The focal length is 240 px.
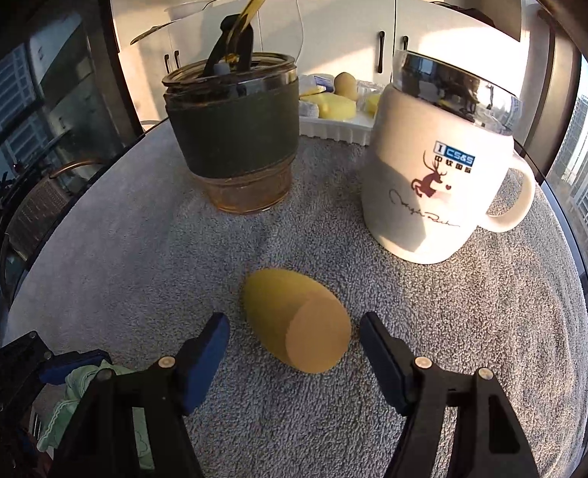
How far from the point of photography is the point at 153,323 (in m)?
0.122

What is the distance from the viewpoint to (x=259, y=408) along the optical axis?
0.304ft

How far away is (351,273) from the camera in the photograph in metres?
0.138

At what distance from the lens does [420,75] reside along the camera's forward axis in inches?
2.94

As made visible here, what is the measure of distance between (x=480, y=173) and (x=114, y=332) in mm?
233

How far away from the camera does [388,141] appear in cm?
10.6

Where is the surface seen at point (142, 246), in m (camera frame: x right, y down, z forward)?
(-0.124, 0.004, 0.163)

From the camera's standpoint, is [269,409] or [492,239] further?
[492,239]

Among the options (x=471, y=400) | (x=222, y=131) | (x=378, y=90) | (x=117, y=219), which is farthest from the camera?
(x=378, y=90)

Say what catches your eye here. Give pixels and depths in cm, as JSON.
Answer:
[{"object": "yellow makeup sponge", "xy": [296, 318], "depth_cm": 8.7}]

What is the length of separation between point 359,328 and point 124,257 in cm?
18.3

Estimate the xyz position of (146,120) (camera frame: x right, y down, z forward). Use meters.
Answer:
(-0.737, -0.615, 0.907)

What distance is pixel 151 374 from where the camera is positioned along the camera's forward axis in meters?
0.061

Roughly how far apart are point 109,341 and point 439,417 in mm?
183

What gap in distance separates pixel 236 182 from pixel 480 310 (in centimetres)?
18.2

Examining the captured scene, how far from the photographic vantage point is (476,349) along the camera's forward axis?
0.098m

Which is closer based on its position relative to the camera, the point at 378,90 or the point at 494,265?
the point at 494,265

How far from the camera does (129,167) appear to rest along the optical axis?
260 mm
